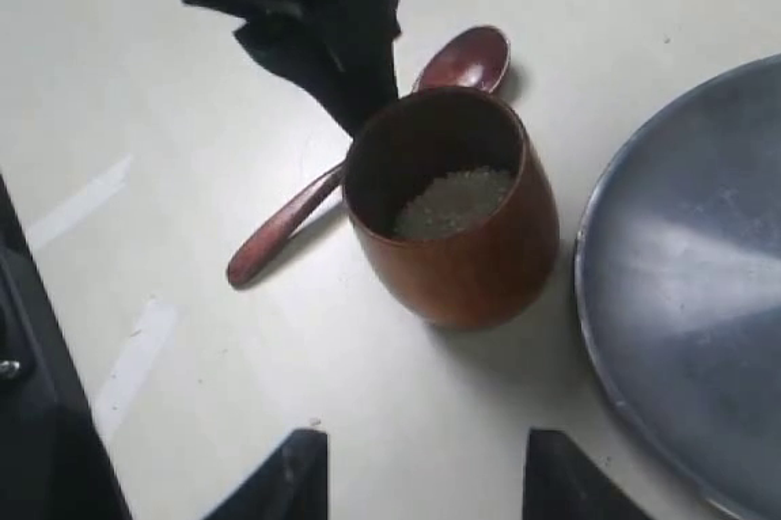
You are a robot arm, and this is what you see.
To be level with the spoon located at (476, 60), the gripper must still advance 25 cm.
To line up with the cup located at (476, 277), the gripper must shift right.
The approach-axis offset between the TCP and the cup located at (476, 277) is 11 cm.
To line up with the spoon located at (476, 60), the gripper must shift right.
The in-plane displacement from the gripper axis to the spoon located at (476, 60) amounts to 3 cm to the right and 7 cm up.
